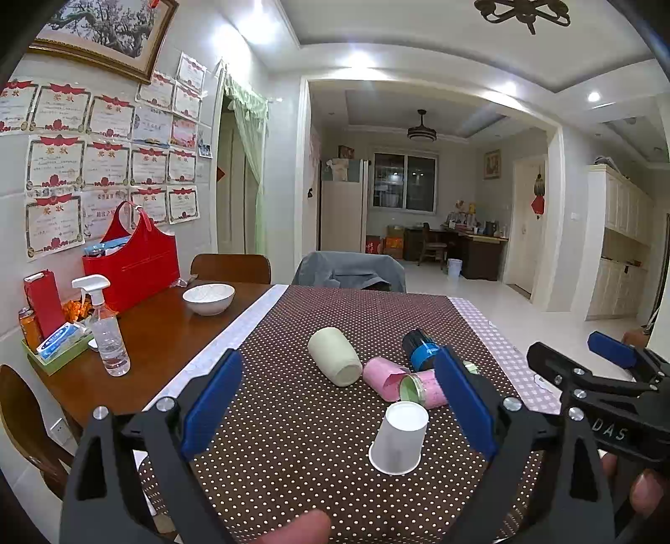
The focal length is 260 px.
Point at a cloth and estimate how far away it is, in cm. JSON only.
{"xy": [322, 269], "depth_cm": 120.5}
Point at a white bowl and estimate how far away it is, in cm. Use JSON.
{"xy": [212, 303], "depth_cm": 67.5}
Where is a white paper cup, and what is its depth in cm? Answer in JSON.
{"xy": [394, 454], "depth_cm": 25.8}
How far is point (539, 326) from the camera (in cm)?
215.2
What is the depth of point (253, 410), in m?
0.372
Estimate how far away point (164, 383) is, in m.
0.391
